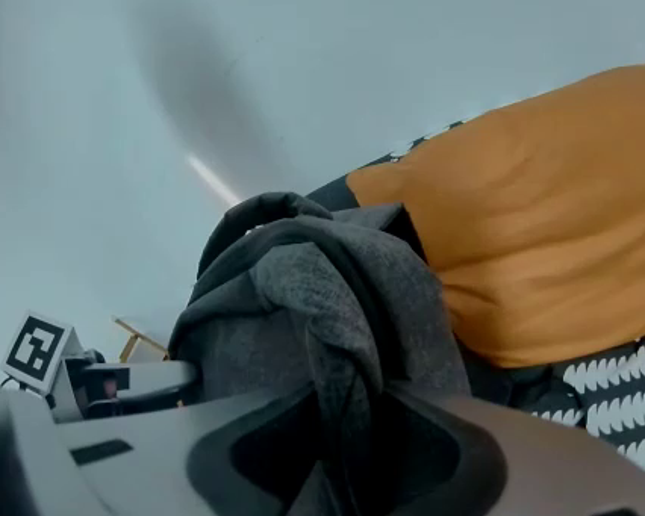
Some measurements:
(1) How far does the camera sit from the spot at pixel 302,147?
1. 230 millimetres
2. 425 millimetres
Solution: 2.
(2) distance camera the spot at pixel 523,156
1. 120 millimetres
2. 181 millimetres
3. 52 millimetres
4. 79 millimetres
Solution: 2.
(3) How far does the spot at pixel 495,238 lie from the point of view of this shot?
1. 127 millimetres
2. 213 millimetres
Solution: 2.
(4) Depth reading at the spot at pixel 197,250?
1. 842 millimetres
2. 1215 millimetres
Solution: 1.
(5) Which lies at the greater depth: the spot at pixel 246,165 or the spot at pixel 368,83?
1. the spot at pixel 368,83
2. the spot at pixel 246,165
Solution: 2.
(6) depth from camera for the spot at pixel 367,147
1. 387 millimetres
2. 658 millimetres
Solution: 1.
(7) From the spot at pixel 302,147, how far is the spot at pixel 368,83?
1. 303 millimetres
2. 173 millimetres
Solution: 2.
